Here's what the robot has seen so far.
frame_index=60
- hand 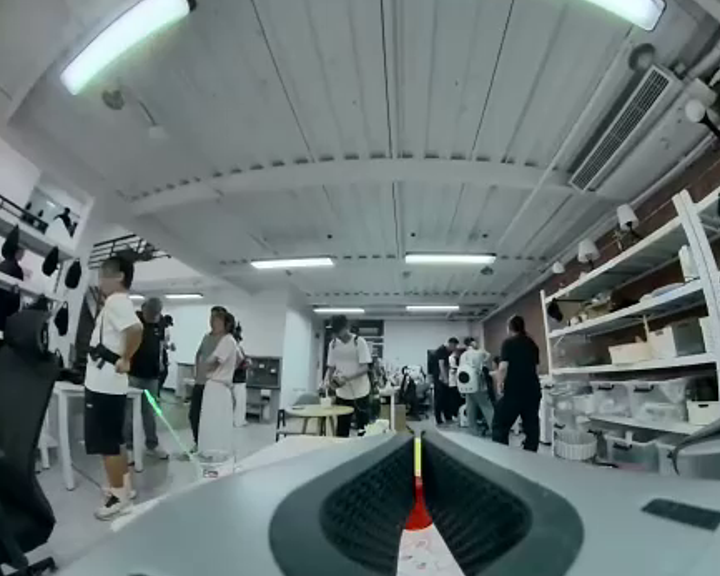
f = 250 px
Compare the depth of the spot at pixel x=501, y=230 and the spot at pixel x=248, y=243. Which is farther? spot at pixel x=248, y=243
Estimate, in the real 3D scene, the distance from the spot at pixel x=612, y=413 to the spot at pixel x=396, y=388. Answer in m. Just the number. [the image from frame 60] 3.27
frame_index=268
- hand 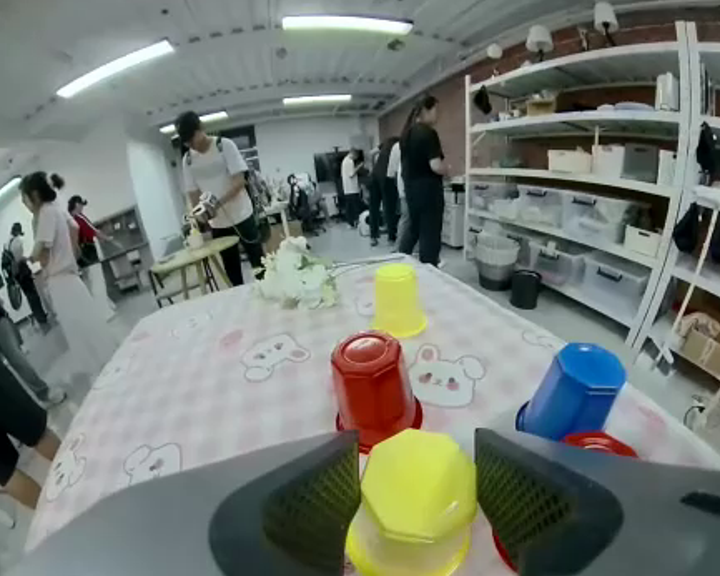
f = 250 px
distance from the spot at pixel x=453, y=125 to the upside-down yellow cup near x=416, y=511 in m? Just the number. 4.41
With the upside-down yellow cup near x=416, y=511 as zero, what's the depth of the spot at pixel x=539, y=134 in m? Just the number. 1.81
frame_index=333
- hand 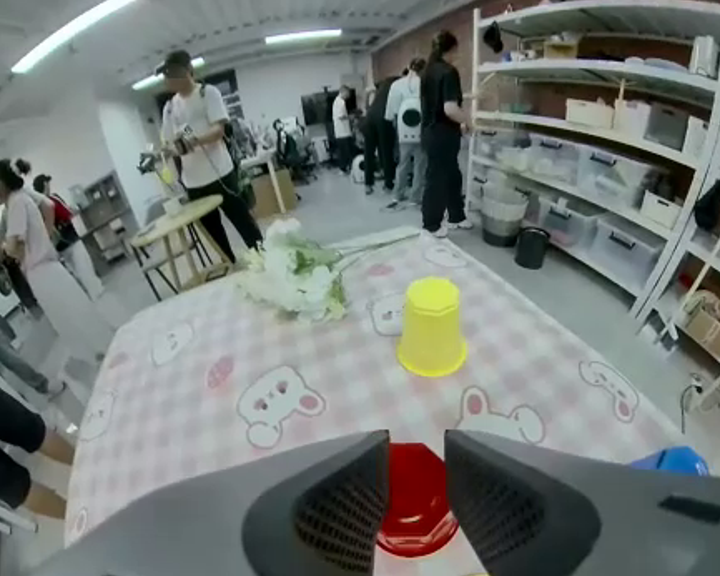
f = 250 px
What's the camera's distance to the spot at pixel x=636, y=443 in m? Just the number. 0.11
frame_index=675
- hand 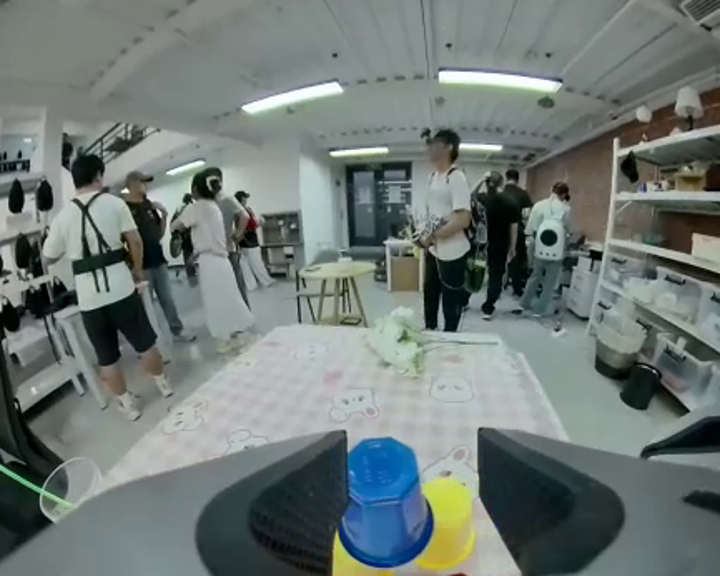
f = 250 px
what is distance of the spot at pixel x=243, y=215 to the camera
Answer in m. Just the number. 2.52
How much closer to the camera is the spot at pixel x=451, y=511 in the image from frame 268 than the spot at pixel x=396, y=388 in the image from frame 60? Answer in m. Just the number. 4.03
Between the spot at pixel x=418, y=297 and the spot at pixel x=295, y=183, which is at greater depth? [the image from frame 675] spot at pixel x=295, y=183
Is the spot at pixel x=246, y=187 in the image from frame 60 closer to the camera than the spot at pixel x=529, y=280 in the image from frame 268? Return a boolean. False
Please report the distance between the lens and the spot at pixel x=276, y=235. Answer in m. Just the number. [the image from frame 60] 3.72
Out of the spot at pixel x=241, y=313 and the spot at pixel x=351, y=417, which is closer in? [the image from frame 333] spot at pixel x=351, y=417
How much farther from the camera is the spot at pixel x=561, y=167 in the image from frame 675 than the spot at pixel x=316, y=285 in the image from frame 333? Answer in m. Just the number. 3.25
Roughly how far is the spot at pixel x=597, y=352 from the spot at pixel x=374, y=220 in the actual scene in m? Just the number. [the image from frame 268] 3.67
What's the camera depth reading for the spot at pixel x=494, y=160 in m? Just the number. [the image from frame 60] 2.01
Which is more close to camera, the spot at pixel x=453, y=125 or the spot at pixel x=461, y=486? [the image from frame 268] spot at pixel x=461, y=486
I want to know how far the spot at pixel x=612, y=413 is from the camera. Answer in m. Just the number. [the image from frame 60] 1.23
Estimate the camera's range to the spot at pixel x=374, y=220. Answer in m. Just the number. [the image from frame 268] 3.64
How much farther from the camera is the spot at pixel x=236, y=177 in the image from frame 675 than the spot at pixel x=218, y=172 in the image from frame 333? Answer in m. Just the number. 3.14
